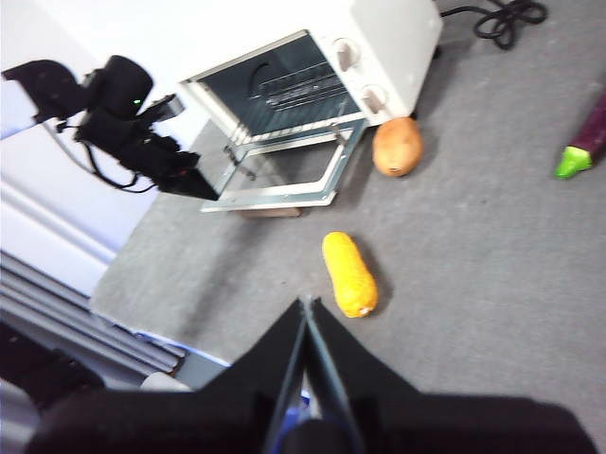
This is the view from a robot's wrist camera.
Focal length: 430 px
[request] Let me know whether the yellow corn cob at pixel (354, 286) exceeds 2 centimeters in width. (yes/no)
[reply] Yes
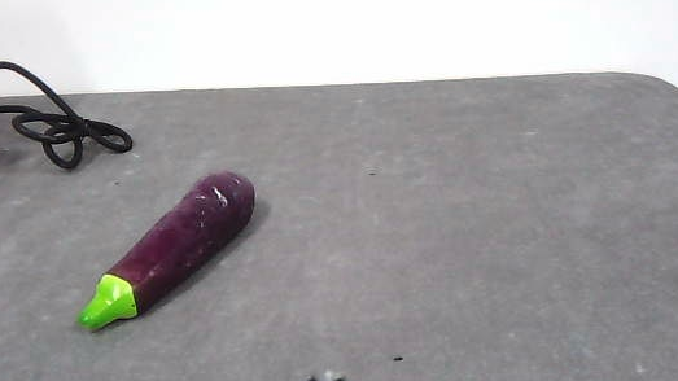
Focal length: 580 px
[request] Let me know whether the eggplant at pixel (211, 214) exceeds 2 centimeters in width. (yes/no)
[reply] Yes
